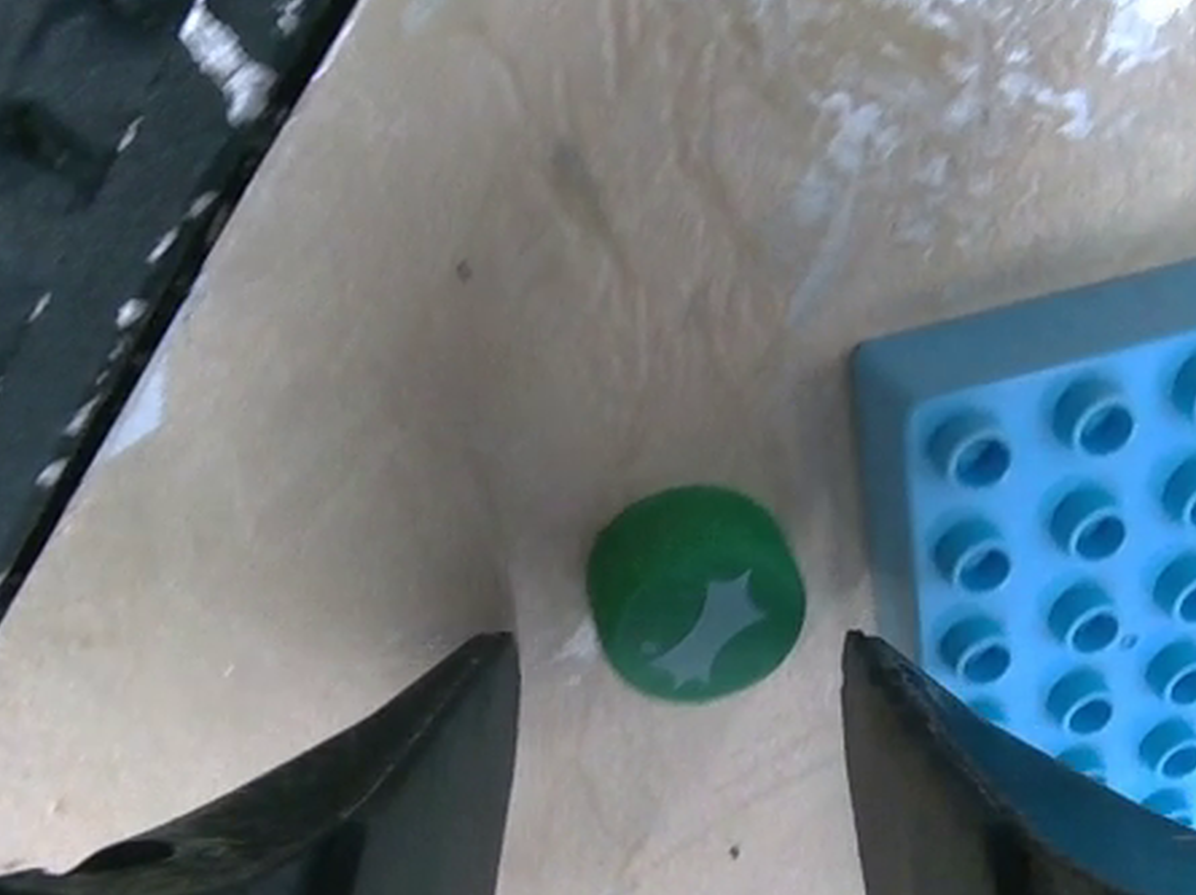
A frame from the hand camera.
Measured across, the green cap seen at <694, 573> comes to 28 millimeters.
